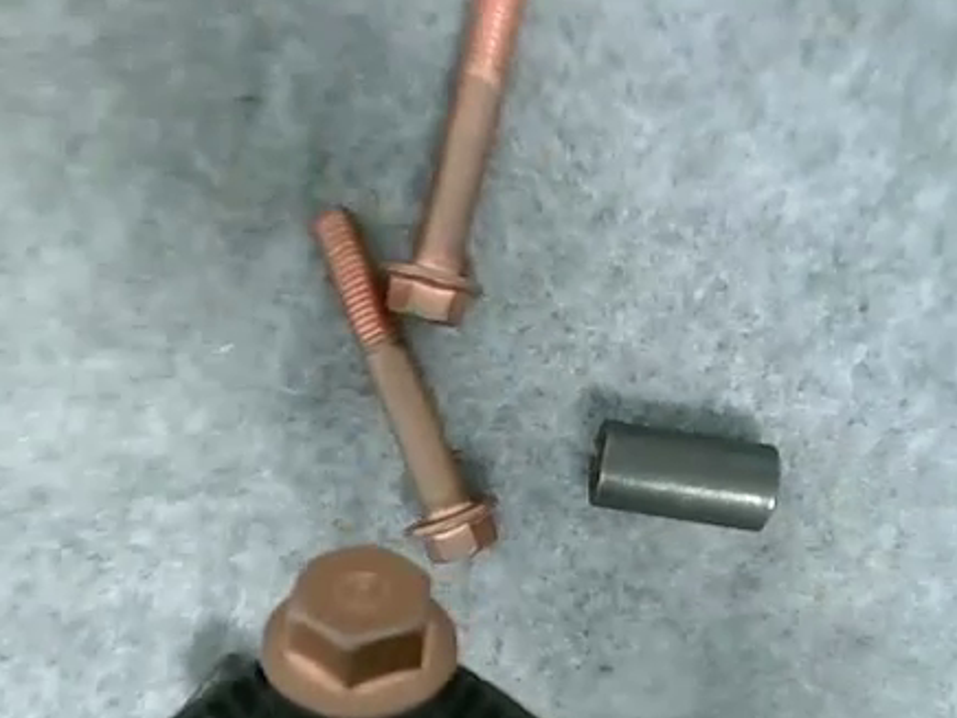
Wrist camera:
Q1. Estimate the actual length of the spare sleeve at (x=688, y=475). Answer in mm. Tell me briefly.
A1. 33 mm, roughly.

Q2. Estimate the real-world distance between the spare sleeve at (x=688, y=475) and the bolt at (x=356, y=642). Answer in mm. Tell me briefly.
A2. Around 91 mm, point to point.

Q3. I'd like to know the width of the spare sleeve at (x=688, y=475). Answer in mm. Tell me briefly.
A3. Approximately 16 mm.

